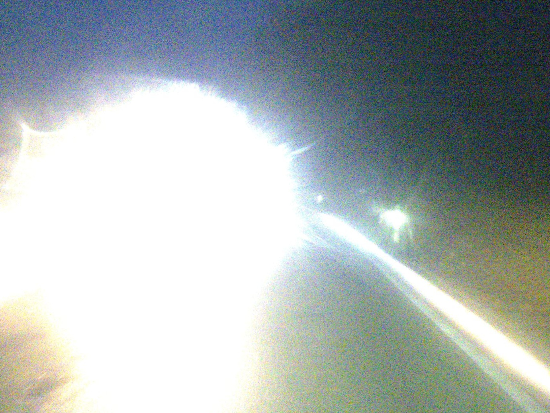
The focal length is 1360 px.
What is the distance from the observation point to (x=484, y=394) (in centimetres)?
996

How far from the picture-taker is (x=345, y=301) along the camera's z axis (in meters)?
17.7

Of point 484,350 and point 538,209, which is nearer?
point 484,350

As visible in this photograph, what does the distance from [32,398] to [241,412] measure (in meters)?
1.60

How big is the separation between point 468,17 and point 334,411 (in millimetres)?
38896

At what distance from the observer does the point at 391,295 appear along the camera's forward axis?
1849 cm

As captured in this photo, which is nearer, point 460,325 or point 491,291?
point 460,325

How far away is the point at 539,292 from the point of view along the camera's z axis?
17322mm

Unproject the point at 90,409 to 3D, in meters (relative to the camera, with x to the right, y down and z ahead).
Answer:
(-1.23, 1.35, 9.18)

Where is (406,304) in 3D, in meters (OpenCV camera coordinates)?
(1.69, 1.25, 17.42)

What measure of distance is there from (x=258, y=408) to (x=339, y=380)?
5.70 feet

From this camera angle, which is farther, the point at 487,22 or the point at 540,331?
the point at 487,22

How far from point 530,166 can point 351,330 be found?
77.1 feet

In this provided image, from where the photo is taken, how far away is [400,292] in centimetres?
1944

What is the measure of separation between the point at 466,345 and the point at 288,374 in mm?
2682

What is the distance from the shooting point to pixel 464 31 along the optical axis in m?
46.9

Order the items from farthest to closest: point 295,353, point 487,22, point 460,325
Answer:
point 487,22, point 460,325, point 295,353

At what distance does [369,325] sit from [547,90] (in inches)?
962

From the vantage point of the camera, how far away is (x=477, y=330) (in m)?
14.0

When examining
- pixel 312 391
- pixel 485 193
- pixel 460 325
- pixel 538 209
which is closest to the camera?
pixel 312 391

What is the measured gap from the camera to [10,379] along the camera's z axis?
10.5 metres

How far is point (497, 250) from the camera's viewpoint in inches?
945

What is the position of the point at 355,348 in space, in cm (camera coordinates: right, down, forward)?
(75, 132, 1271)
